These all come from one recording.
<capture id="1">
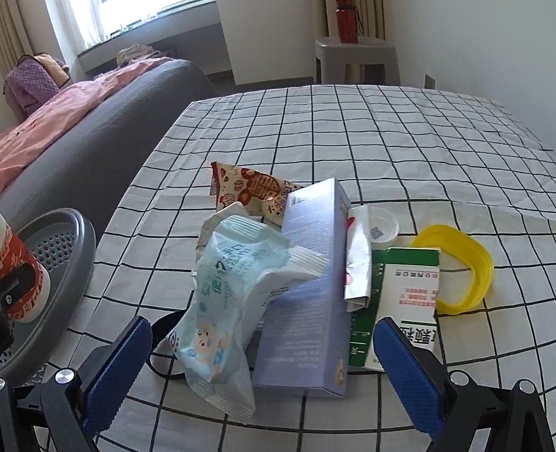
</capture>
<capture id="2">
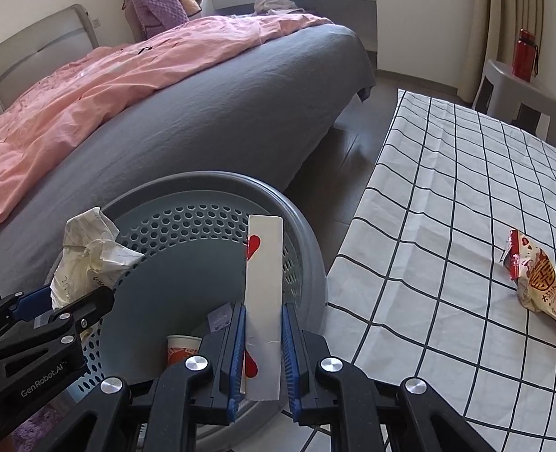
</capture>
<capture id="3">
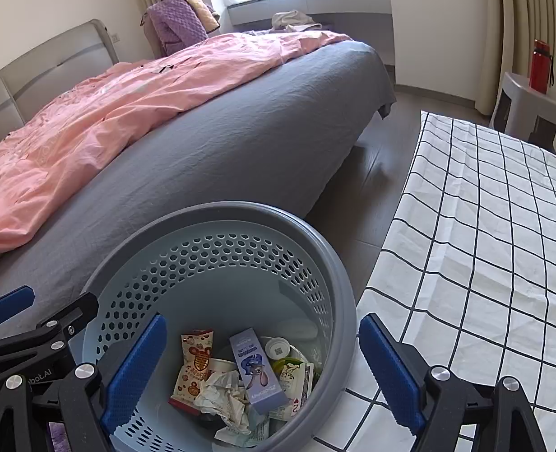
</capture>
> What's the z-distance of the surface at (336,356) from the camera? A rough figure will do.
The depth is 15 cm.
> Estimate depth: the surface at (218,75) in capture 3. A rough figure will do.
It's 53 cm away.
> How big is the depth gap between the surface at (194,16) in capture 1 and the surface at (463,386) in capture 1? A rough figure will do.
Depth difference is 155 cm.
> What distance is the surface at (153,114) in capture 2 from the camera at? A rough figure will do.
Approximately 38 cm.
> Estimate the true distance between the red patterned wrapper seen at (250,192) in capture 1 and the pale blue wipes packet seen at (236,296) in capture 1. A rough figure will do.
approx 13 cm
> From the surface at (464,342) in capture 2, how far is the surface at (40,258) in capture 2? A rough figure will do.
My estimate is 41 cm.
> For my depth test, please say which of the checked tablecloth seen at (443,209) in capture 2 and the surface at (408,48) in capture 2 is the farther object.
The surface at (408,48) in capture 2 is further.
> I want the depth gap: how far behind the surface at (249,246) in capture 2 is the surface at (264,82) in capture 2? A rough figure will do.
Estimated 36 cm.
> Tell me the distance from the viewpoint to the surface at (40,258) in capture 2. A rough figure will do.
23 cm from the camera.
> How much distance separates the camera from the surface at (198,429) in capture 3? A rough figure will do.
About 30 cm.
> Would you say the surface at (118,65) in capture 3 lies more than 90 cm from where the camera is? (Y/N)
Y
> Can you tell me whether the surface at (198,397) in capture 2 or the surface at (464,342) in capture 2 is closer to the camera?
That would be the surface at (198,397) in capture 2.
